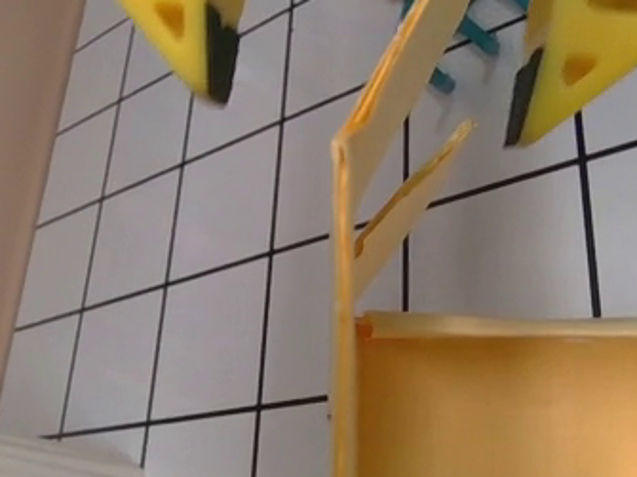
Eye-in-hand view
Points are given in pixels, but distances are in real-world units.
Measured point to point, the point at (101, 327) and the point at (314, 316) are 21 cm apart.
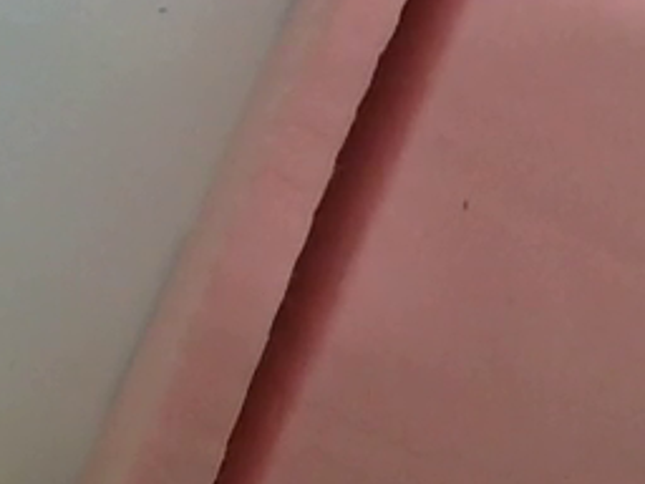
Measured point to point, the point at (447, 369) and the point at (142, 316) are 5 cm apart.
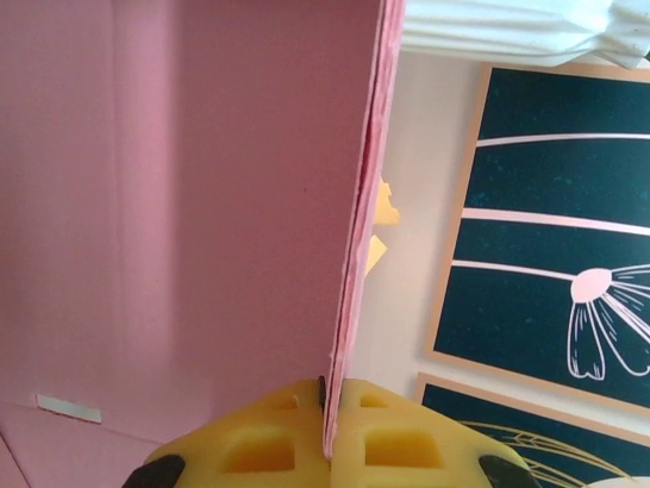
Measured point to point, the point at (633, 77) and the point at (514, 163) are 12 cm apart.
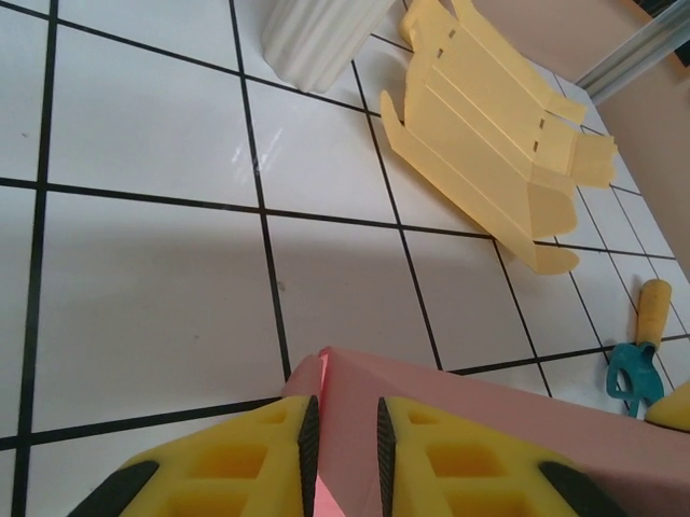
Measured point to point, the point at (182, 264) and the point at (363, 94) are 21 cm apart.
